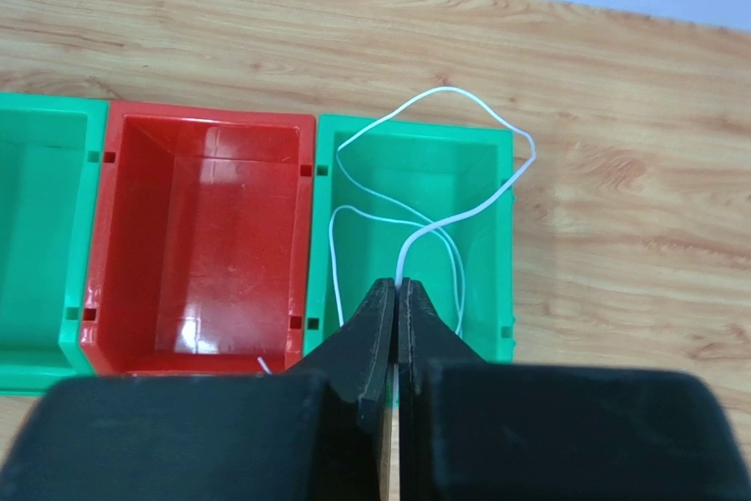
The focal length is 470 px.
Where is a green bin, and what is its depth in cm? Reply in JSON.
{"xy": [18, 139], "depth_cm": 31.9}
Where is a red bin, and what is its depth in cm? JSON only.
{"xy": [202, 216], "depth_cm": 34.1}
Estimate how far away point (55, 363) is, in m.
0.288
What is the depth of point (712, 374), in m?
0.364
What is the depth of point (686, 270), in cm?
37.3
